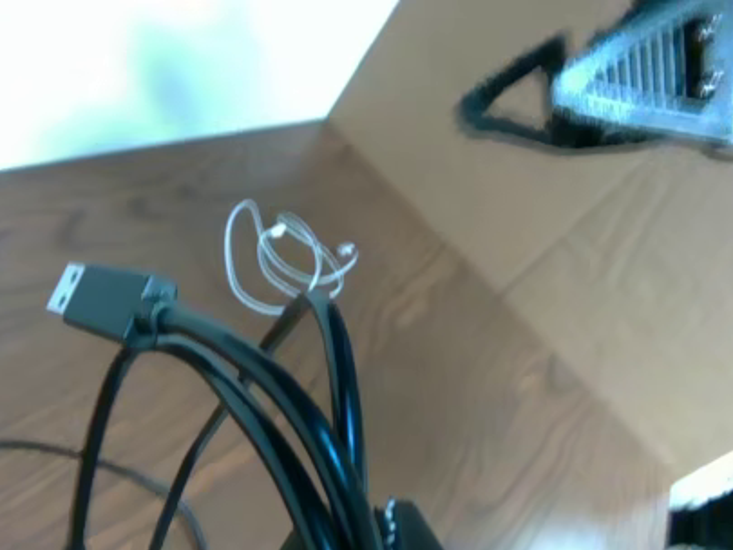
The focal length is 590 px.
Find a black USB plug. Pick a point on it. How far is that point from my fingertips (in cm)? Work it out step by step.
Where the fingertips would meet: at (357, 534), depth ≈ 9.5 cm
Black USB plug: at (107, 297), depth ≈ 12.1 cm
Ahead = object depth - fingertip depth = 12.1 - 9.5 = 2.6 cm
Right of the fingertips ≈ -5.2 cm
Down from the fingertips ≈ -4.0 cm
Total distance = √(ahead² + right² + down²) = √(2.6² + (-5.2)² + (-4.0)²) = 7.1 cm
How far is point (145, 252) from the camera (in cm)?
57.7
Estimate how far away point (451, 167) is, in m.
0.92
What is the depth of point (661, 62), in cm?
23.6
